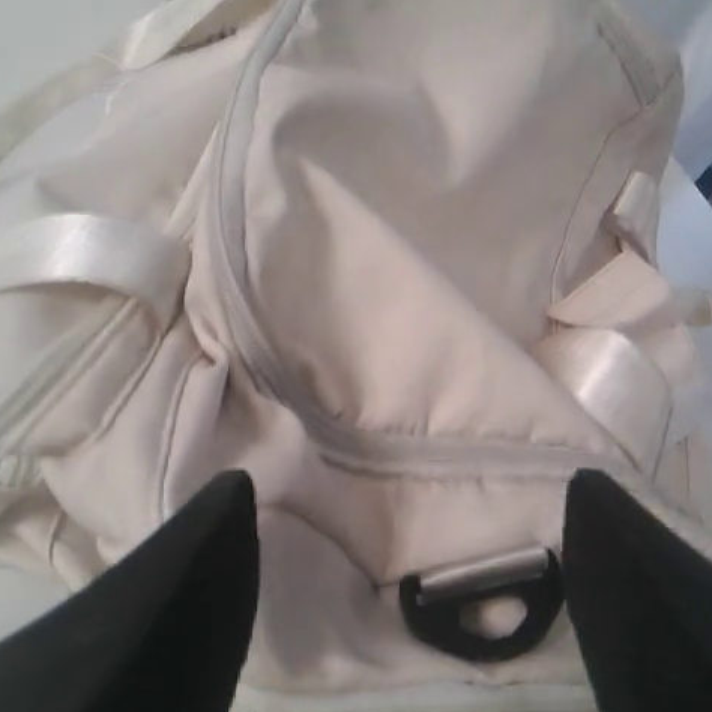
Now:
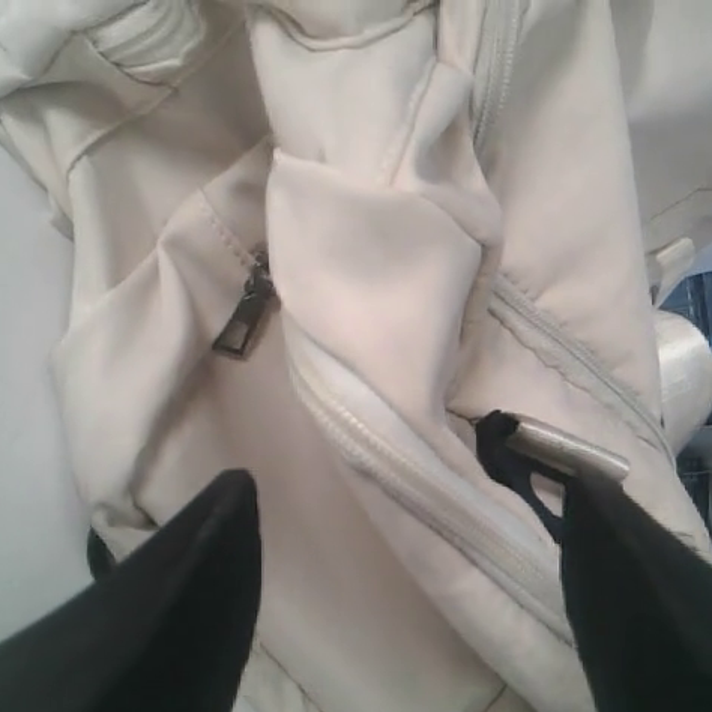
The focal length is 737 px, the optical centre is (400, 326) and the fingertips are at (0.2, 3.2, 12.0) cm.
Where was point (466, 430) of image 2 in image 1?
[393, 599]
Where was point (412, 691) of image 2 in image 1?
out of view
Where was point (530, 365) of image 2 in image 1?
[441, 495]
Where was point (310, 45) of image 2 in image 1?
[75, 453]
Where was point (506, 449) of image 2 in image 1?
[422, 606]
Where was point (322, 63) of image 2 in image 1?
[84, 462]
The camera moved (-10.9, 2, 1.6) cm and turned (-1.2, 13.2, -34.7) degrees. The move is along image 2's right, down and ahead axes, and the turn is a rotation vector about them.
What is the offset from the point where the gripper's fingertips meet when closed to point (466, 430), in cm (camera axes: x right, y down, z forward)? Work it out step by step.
Match in image 1: (393, 599)
Lens distortion: small
Without the rotation = (393, 599) rotated by (1.2, -13.2, 34.7) degrees = (71, 490)
Parallax in x = 71 - 466 = -395 px
Pixels from centre = 71 - 400 = -329 px
Depth = (focal length · move right - pixels from centre · move ahead) / parallax = (737 · (-10.9) - (-329) · 1.6) / (-395) = (-8033.3 - (-526.4)) / (-395) = -7506.9 / (-395) = 19.0 cm
Right of the camera = (x - centre x) · depth / focal length = (466 - 400) · 19.0 / 737 = 1.7 cm
Down from the camera = (y - centre y) · depth / focal length = (430 - 326) · 19.0 / 737 = 2.7 cm
Offset = (right, down, depth) - fingertips = (1.7, 2.7, 19.0) - (0.2, 3.2, 12.0) = (1.5, -0.5, 7.0) cm
Between the fingers? no
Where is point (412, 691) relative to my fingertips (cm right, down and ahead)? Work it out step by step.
Match in image 1: out of view, so can't triangulate
Estimated depth ≈ 26.4 cm
Right of the camera = (x - centre x) · depth / focal length = (412 - 400) · 26.4 / 737 = 0.4 cm
Down from the camera = (y - centre y) · depth / focal length = (691 - 326) · 26.4 / 737 = 13.1 cm
Offset = (right, down, depth) - fingertips = (0.4, 13.1, 26.4) - (0.2, 3.2, 12.0) = (0.2, 9.9, 14.4) cm
Between the fingers? no
